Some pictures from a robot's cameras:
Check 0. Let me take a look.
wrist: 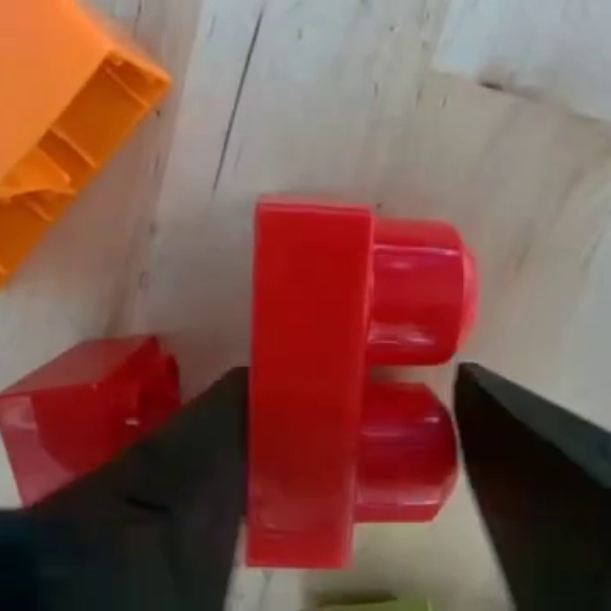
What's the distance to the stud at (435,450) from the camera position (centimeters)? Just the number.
9.7

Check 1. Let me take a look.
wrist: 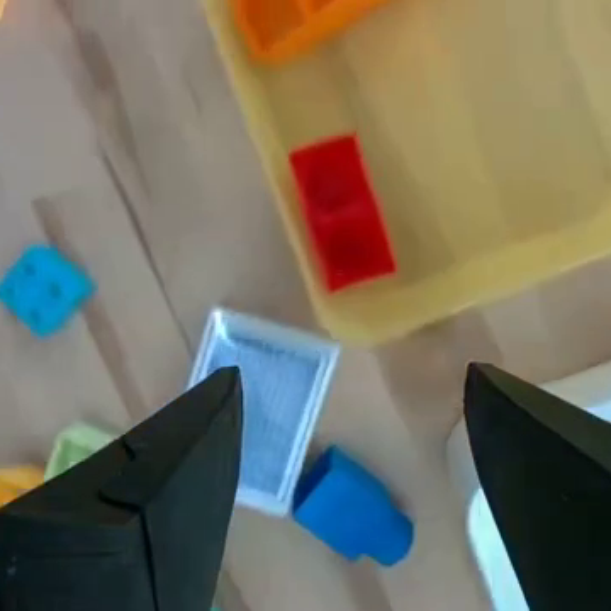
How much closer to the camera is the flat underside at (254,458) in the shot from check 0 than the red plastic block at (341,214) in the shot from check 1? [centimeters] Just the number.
15.0

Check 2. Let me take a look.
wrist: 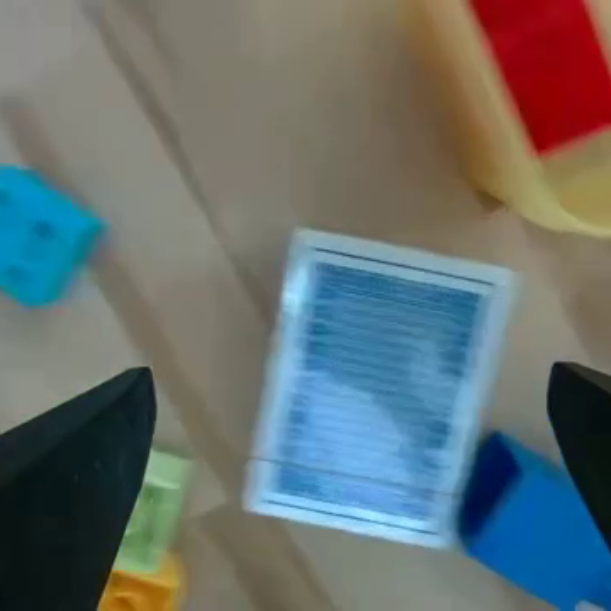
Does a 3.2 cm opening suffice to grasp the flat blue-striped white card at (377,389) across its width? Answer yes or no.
No

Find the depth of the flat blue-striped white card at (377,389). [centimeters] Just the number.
17.0

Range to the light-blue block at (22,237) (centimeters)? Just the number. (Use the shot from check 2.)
16.4

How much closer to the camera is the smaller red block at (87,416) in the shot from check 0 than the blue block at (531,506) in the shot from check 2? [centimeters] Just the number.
6.7

